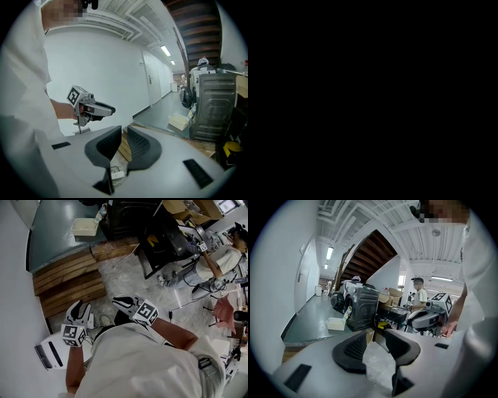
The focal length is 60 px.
the dark boxy washing machine located at (362, 308)–pixel (391, 307) distance:
0.67 m
the dark boxy washing machine located at (362, 308) camera depth:
1.04 m
pixel (342, 308) depth:
1.31 m
